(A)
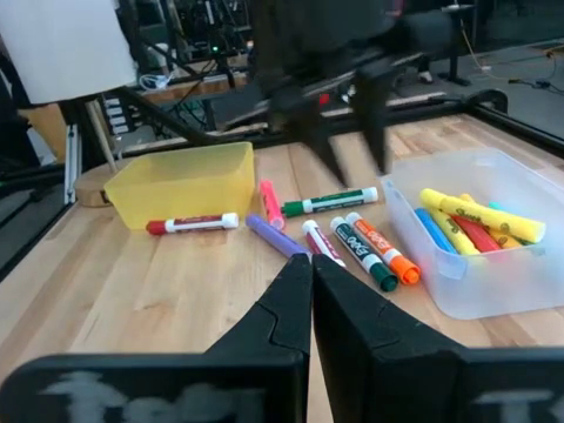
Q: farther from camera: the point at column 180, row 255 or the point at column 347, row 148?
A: point at column 347, row 148
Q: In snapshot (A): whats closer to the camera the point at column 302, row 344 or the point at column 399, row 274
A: point at column 302, row 344
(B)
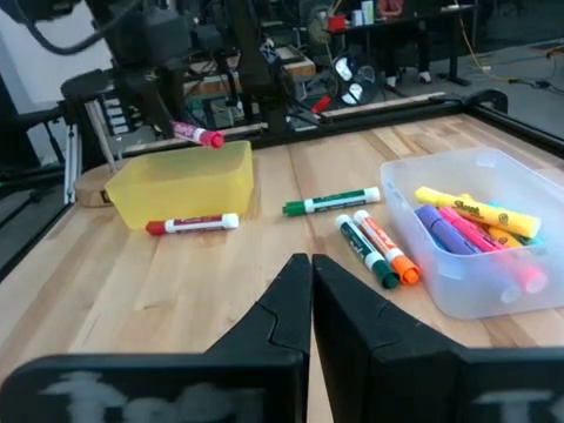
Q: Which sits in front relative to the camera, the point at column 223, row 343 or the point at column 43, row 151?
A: point at column 223, row 343
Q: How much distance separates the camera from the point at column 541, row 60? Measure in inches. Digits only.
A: 174.7
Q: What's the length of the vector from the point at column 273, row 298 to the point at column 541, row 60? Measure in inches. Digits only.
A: 220.4
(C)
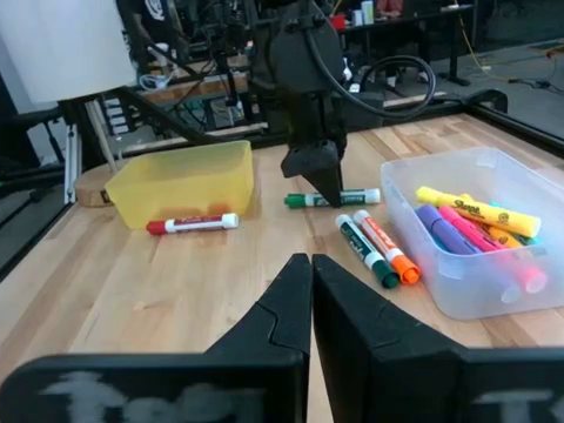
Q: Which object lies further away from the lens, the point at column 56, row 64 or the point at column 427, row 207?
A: point at column 56, row 64
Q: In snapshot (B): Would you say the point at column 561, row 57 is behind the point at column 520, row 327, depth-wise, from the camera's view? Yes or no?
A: Yes
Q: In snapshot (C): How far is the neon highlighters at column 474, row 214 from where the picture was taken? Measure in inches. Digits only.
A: 14.2
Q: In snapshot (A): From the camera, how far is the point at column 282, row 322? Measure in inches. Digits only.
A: 2.6
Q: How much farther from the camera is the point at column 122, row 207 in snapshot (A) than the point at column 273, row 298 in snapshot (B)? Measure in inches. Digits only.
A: 16.6
